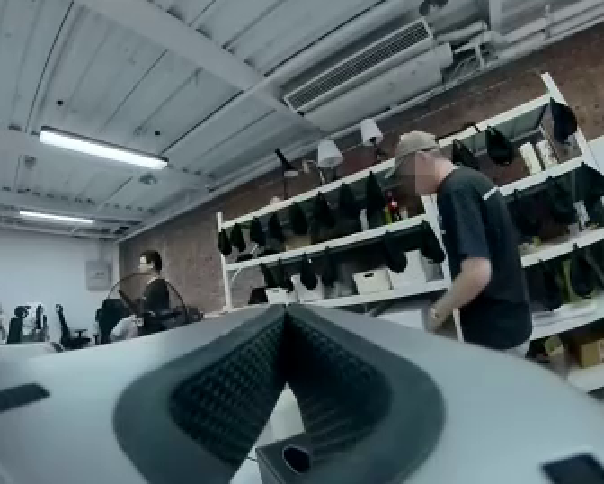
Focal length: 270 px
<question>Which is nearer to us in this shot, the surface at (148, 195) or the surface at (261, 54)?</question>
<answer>Looks like the surface at (261, 54).</answer>
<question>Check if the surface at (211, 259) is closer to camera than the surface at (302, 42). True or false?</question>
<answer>False</answer>
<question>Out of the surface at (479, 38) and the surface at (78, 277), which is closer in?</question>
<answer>It looks like the surface at (479, 38) is nearer.</answer>
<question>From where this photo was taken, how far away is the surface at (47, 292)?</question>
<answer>4.5 meters, roughly.</answer>
